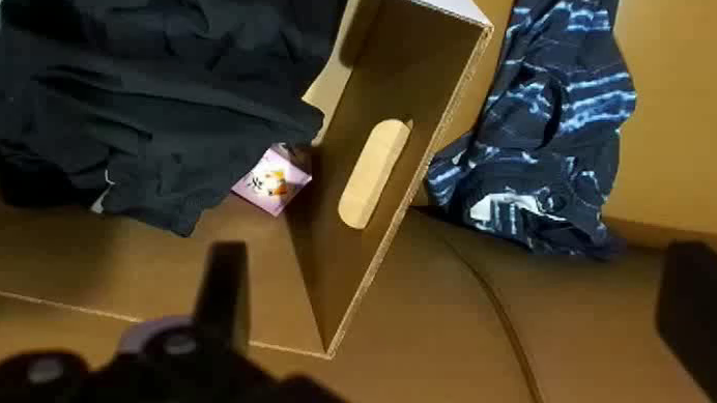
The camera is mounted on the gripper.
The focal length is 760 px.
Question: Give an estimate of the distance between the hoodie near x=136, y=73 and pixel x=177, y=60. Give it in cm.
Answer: 5.2 centimetres

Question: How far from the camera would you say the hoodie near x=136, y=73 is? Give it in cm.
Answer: 55.1 centimetres

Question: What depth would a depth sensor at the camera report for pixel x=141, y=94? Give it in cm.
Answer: 56.3 centimetres

